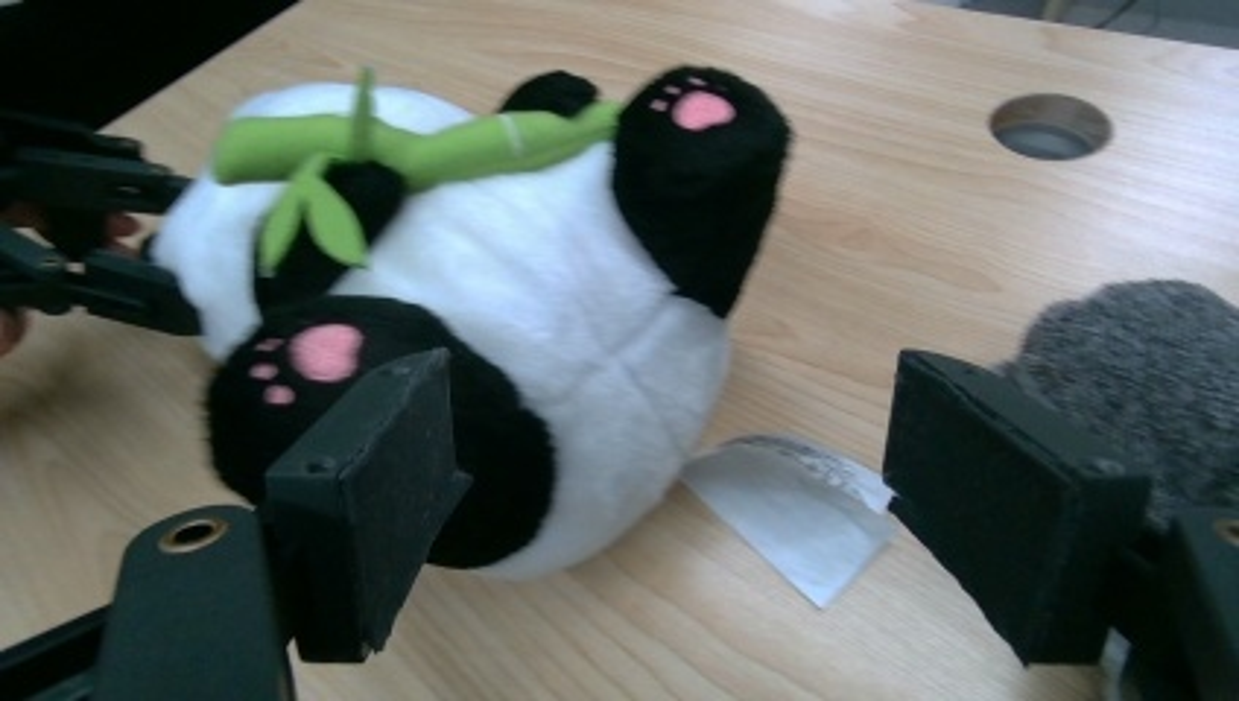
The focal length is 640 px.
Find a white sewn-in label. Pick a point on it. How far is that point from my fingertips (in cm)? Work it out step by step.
Where the fingertips would meet: pixel (668, 387), depth ~ 11.2 cm
White sewn-in label: pixel (796, 512), depth ~ 21.3 cm
Forward = object depth - fingertip depth = 21.3 - 11.2 = 10.1 cm
Right of the fingertips ~ 5.1 cm
Down from the fingertips ~ 4.8 cm
Straight-line distance = sqrt(forward**2 + right**2 + down**2) = sqrt(10.1**2 + 5.1**2 + 4.8**2) = 12.3 cm
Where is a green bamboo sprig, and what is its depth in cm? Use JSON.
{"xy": [425, 150], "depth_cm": 17.2}
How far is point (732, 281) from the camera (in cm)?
18.2
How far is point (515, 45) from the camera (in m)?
0.42
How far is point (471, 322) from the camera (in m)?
0.15
